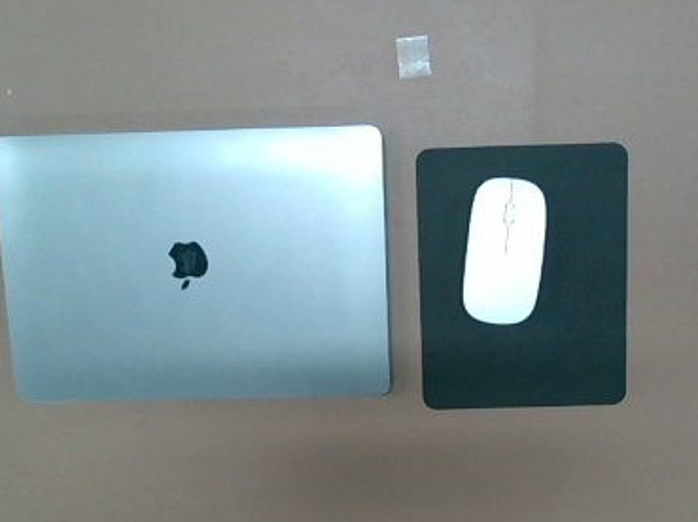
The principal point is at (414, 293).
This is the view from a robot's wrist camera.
**What is the position of the white mouse expressed in the camera frame? Axes: x right, y down, z forward. Answer in cm.**
[7.2, -5.0, 56.9]

**pos of the laptop relative to cam, x right, y down, z forward, in cm**
[-17.9, -2.2, 56.9]

